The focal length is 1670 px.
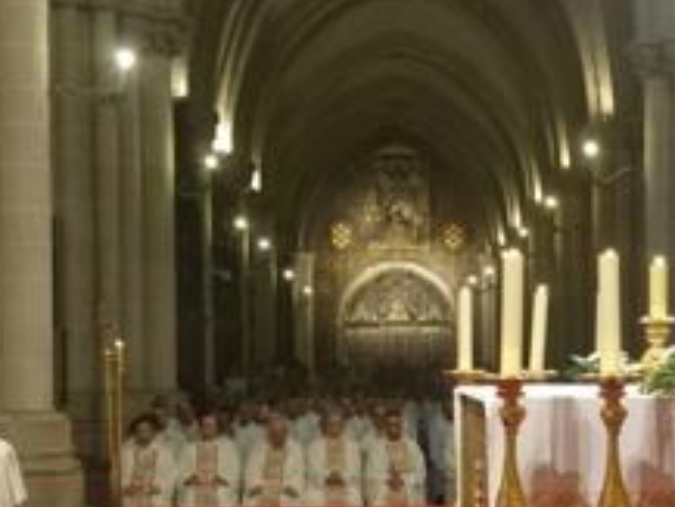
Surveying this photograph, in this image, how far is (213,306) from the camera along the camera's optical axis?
34.0 meters

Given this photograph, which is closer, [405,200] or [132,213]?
[132,213]

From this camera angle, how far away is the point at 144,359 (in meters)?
22.9

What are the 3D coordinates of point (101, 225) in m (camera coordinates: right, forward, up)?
(-3.03, 22.19, 0.35)

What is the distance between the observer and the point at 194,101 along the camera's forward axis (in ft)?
107

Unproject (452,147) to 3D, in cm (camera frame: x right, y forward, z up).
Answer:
(414, 6015, 379)

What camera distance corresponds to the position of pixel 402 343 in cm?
6356

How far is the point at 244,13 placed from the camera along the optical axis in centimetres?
3717

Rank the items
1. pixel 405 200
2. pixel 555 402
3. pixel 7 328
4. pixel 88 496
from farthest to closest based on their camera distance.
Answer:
1. pixel 405 200
2. pixel 88 496
3. pixel 7 328
4. pixel 555 402

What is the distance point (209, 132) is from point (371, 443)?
18.4 metres

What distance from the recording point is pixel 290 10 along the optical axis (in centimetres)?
4242

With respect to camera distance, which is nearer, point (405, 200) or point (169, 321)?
point (169, 321)

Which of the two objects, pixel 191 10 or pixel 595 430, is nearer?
pixel 595 430

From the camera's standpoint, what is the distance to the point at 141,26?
2381 cm

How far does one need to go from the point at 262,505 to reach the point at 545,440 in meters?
8.90

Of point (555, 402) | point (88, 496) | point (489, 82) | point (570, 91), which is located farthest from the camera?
point (489, 82)

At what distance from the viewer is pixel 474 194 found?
6254 centimetres

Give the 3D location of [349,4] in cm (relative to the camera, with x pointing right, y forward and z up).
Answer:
(36, 4406, 643)

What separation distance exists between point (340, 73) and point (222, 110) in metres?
13.8

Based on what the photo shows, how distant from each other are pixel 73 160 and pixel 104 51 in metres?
1.77

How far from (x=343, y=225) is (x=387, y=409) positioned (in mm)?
43935

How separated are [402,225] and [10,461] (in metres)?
50.5

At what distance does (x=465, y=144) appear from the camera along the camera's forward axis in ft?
192
